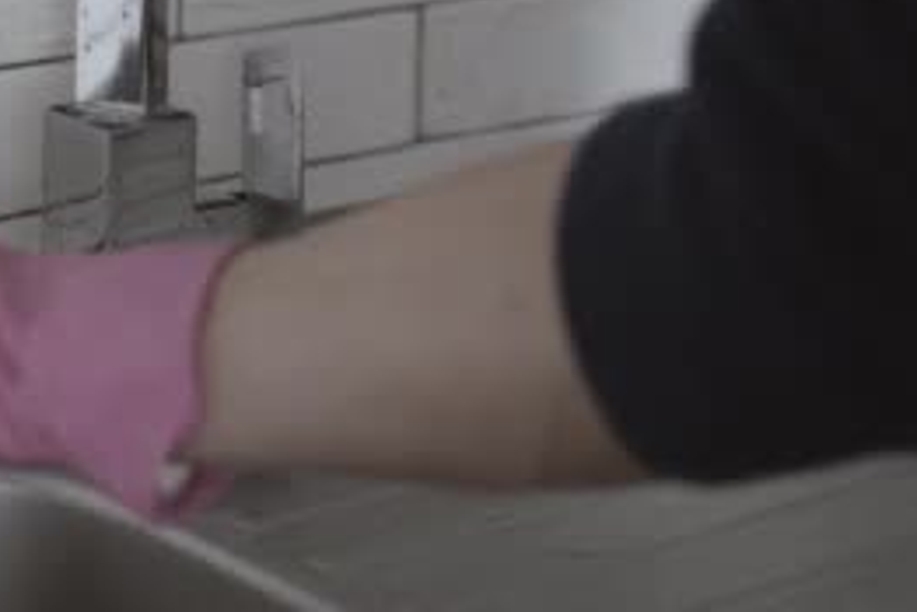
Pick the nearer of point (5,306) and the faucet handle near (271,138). Point (5,306).
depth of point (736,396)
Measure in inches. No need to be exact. Roughly 54 in.
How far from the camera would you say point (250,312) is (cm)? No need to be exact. Roughly 149 cm.
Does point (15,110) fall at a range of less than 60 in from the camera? No.
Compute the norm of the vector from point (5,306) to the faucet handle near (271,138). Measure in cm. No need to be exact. Roughly 40 cm.
